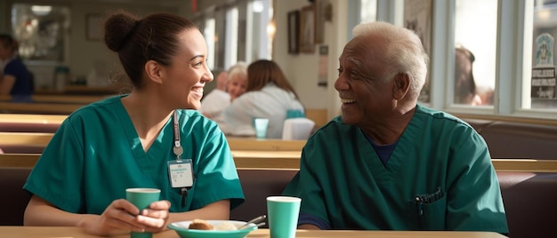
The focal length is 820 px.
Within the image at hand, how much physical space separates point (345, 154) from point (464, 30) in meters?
4.06

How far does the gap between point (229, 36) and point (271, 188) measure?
36.7 feet

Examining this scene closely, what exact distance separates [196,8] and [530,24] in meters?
10.6

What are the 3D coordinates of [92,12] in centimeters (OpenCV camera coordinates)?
(-394, -225, 1739)

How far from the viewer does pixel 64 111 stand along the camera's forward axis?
632cm

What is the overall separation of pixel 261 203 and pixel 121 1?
50.1 feet

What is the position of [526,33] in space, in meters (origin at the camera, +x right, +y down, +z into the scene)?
(1.51, -0.52, 5.02)

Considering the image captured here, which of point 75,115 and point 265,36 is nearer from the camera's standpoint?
point 75,115

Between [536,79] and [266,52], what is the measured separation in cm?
706

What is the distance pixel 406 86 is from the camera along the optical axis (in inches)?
87.4

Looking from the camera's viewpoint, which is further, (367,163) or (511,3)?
(511,3)

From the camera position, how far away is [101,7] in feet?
57.5

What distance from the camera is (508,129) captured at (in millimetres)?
4109

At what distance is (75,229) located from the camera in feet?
5.56

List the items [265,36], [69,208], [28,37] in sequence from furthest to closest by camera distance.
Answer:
[28,37] > [265,36] > [69,208]

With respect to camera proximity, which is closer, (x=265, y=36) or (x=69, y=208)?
(x=69, y=208)

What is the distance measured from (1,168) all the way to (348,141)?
3.02ft

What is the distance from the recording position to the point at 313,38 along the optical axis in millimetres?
8680

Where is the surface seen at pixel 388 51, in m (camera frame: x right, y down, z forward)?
(0.29, -0.18, 2.20)

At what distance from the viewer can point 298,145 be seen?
3.63 metres

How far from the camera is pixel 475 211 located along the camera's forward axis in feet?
6.66

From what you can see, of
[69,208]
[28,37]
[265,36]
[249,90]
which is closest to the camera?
[69,208]

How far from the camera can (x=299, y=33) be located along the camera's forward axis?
9211 millimetres
